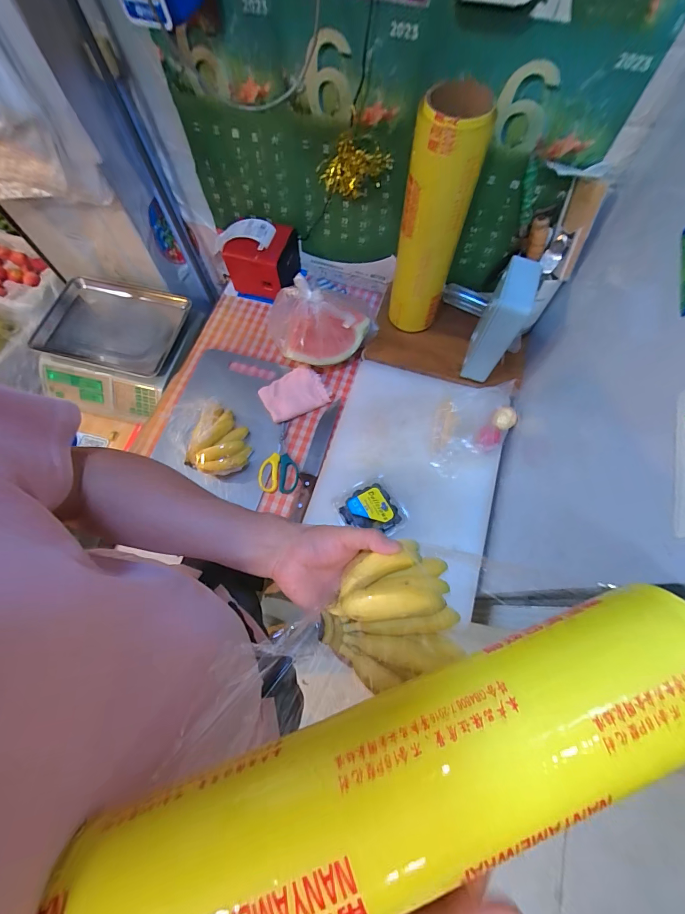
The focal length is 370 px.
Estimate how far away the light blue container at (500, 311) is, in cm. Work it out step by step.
Edges: (534, 260), (470, 381)
Physical size across the line of sight ≈ 23.6 cm
Size in the image = √((534 − 470)² + (381 − 260)²) = 137 px
Distance from the camera = focal length × physical size / size in the image = 370 × 23.6 / 137 = 63.7 cm
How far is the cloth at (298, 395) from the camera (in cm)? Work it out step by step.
Edges: (266, 409), (321, 380)
Physical size across the line of sight ≈ 12.6 cm
Size in the image = √((321 − 266)² + (409 − 380)²) = 62 px
Distance from the camera = focal length × physical size / size in the image = 370 × 12.6 / 62 = 75.2 cm
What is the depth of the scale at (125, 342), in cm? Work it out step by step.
Edges: (43, 319), (171, 377)
Physical size across the line of sight ≈ 35.3 cm
Size in the image = √((171 − 43)² + (377 − 319)²) = 141 px
Distance from the camera = focal length × physical size / size in the image = 370 × 35.3 / 141 = 92.6 cm
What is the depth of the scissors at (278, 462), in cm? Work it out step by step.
Edges: (285, 422), (284, 494)
Physical size across the line of sight ≈ 13.8 cm
Size in the image = √((285 − 284)² + (494 − 422)²) = 72 px
Distance from the camera = focal length × physical size / size in the image = 370 × 13.8 / 72 = 70.9 cm
